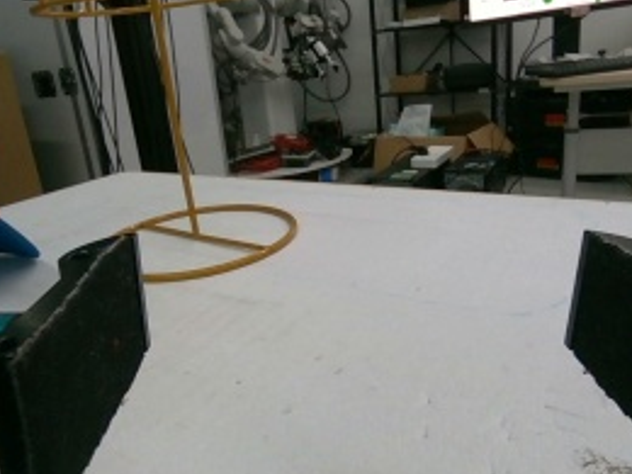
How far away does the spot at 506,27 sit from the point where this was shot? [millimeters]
2826mm.
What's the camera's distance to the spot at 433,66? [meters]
3.007m.
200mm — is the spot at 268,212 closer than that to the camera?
No.
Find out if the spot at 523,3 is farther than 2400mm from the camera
No.
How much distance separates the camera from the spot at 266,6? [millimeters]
2823mm.
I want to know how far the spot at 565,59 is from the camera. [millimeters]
1559mm.
